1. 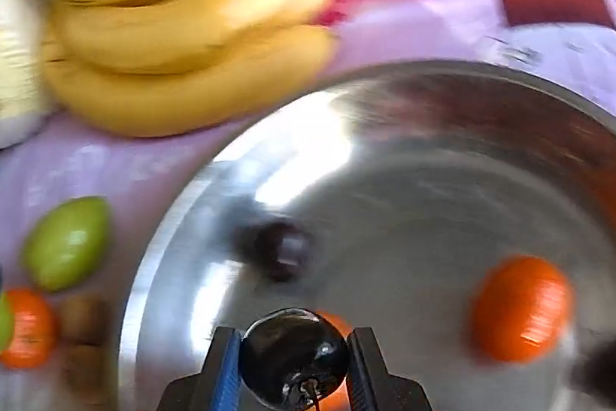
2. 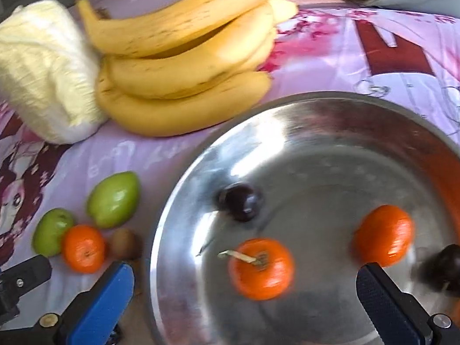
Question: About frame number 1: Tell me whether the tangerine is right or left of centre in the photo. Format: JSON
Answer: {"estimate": "left"}

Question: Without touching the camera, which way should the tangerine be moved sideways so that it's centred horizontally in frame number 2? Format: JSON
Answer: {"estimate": "left"}

